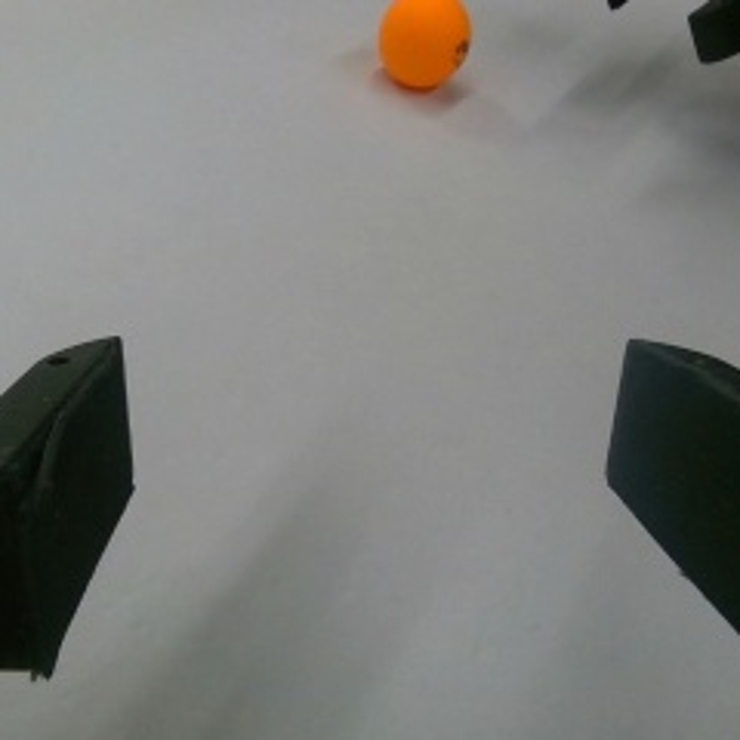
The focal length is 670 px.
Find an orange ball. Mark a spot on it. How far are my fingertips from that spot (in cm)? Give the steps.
Where the fingertips would meet: at (362, 382), depth: about 11.2 cm
Orange ball: at (414, 60), depth: about 28.6 cm
Forward = object depth - fingertip depth = 28.6 - 11.2 = 17.4 cm
Right of the fingertips: about 3.8 cm
Down from the fingertips: about -13.5 cm
Total distance = sqrt(forward^2 + right^2 + down^2) = sqrt(17.4^2 + 3.8^2 + (-13.5)^2) = 22.3 cm
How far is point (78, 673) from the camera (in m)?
0.137
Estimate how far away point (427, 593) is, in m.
0.156
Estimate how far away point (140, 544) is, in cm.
15.5
